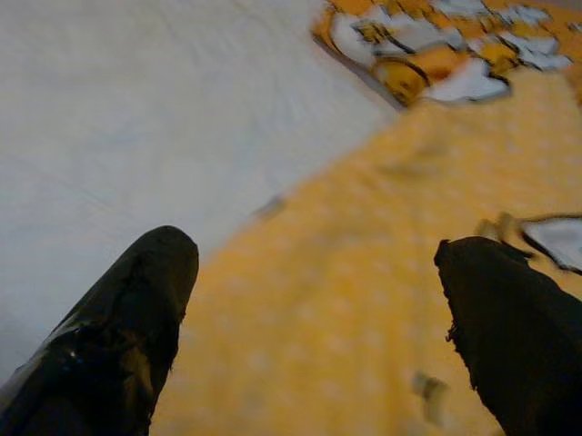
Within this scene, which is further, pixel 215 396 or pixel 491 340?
pixel 215 396

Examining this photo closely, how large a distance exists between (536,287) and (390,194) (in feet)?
0.807

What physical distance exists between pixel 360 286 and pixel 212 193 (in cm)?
15.7

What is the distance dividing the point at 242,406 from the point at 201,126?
0.938 feet

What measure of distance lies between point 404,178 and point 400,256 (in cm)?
8.4

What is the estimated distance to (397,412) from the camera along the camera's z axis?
21.4cm

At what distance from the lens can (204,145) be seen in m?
0.378

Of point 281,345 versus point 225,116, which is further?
point 225,116

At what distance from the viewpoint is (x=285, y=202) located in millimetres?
299

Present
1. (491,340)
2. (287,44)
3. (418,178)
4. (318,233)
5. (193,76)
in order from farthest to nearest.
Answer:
(287,44) > (193,76) > (418,178) > (318,233) > (491,340)

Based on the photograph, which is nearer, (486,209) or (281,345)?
(281,345)

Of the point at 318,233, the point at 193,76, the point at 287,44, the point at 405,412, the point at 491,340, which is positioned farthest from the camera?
the point at 287,44

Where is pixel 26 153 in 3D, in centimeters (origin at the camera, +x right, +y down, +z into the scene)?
(-24.4, -5.8, 33.7)

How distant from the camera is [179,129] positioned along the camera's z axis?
39.2 centimetres

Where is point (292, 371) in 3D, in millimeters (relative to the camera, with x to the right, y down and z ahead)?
(0, 96, 225)

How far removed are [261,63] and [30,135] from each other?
12.07 inches

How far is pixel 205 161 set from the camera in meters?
0.361

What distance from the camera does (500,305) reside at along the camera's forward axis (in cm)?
7.6

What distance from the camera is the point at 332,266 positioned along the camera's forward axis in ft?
0.867

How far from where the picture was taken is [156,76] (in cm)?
46.1

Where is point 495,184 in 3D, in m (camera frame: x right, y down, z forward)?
(0.181, -0.028, 0.328)

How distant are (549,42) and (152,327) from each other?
95.9cm

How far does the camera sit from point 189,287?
9.7 centimetres
